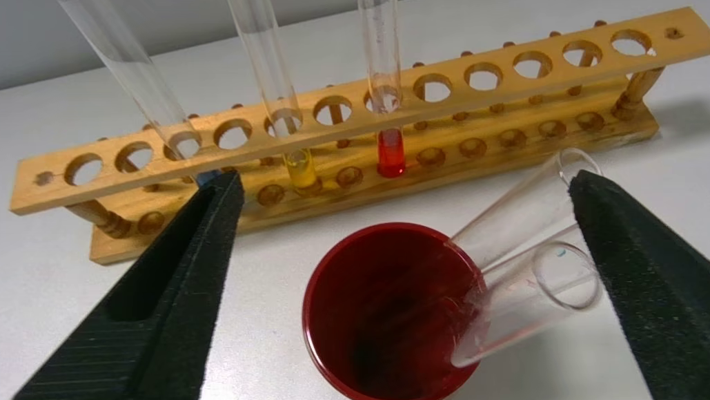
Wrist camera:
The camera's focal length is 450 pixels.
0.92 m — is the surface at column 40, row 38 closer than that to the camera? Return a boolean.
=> true
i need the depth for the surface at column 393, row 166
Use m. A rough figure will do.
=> 0.31 m
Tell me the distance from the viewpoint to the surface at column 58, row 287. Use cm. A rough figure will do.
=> 33 cm
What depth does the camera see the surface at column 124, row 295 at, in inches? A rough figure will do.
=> 3 in
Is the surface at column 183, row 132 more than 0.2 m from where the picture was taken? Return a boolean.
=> true
